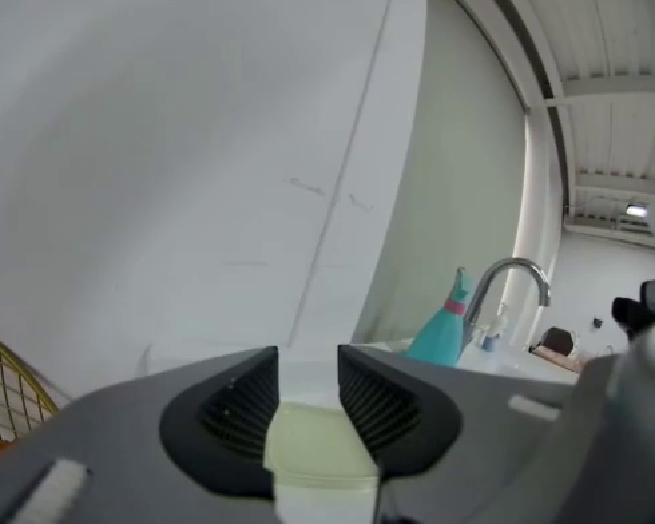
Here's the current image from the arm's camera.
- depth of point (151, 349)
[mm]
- 155mm
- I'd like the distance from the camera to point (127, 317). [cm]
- 14.5cm
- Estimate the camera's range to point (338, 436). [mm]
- 158mm
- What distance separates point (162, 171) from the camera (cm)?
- 13.5cm
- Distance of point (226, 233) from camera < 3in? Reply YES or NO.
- NO
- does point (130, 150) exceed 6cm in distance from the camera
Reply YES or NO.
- YES
